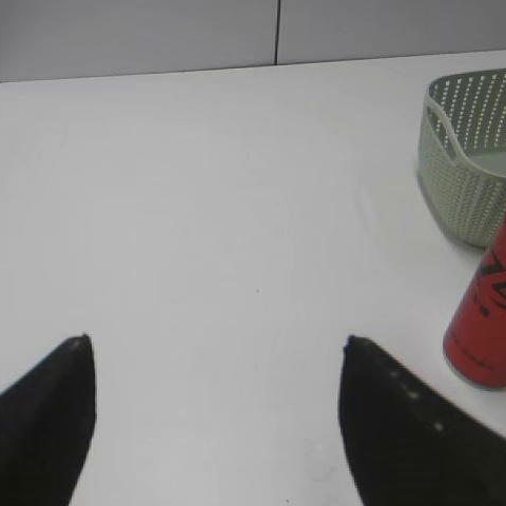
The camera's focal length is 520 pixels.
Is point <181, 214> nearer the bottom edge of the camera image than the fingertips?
no
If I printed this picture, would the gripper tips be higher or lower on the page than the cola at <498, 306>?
lower
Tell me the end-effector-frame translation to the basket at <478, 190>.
20.5 cm right, 3.3 cm down, 29.0 cm forward
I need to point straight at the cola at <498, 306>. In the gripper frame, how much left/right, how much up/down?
16.7 cm right, 7.1 cm down
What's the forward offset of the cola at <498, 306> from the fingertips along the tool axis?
17.2 cm
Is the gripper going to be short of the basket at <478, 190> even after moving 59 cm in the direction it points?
no
